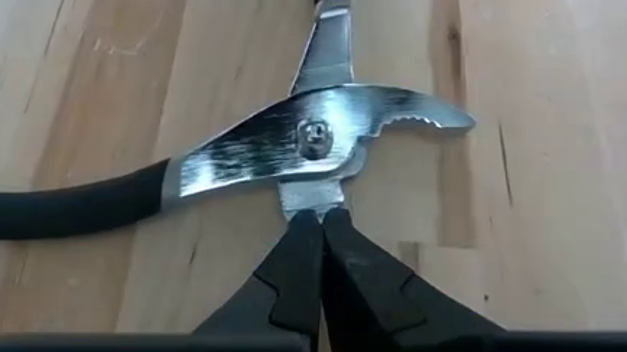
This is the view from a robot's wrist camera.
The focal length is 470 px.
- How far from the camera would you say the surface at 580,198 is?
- Relative to the camera, the surface at 580,198 sits at a depth of 123 millimeters.
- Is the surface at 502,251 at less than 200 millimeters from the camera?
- yes
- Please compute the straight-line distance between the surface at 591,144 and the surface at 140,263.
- The estimated distance from the surface at 140,263 to the surface at 591,144 is 119 millimeters.
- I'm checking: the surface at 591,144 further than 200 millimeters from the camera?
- no
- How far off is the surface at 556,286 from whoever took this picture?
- The surface at 556,286 is at a depth of 115 millimeters.
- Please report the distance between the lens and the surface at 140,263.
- The camera sees the surface at 140,263 at a depth of 105 millimeters.
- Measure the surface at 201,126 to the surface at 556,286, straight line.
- Measured point to point, the surface at 201,126 and the surface at 556,286 are 94 millimeters apart.
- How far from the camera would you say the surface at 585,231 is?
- Looking through the camera, the surface at 585,231 is about 121 millimeters away.
